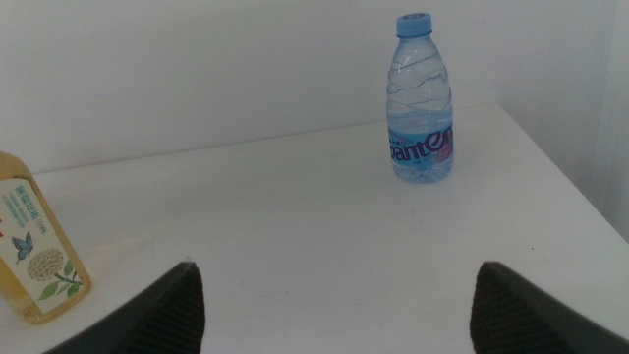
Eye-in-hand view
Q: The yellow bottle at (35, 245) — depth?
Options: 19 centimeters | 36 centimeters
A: 36 centimeters
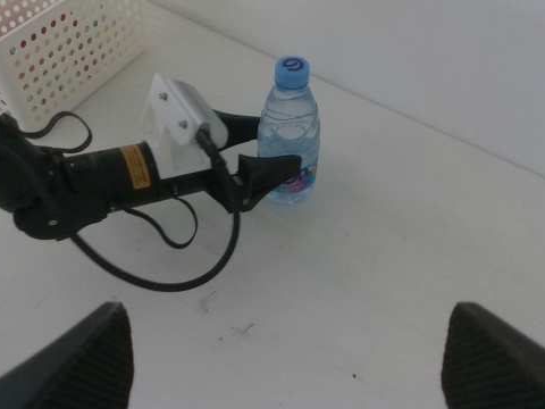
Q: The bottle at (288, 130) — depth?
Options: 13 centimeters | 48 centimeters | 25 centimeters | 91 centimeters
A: 48 centimeters
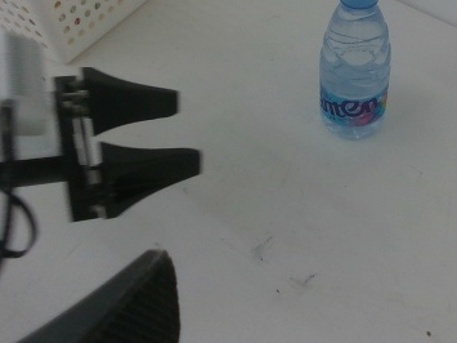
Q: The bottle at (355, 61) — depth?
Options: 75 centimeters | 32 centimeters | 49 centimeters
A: 49 centimeters
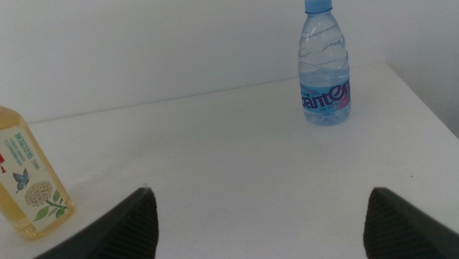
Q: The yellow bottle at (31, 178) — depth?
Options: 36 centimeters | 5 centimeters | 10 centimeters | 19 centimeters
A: 36 centimeters
